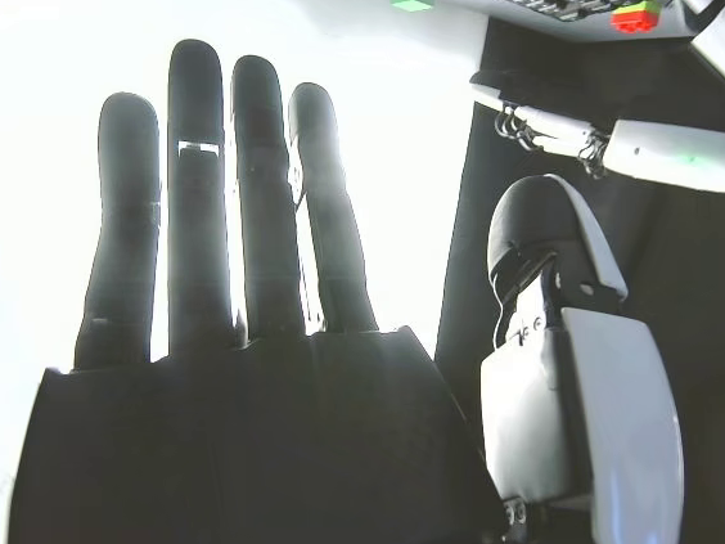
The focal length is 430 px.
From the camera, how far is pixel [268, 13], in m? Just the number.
0.425
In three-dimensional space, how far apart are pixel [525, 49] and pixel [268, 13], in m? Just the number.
0.387
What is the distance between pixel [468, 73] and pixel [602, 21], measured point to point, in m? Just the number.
0.180
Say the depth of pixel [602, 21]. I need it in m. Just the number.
0.554
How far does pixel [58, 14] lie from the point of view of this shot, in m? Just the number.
0.346
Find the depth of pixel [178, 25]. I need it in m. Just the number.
0.391
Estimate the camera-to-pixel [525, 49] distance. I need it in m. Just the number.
0.623
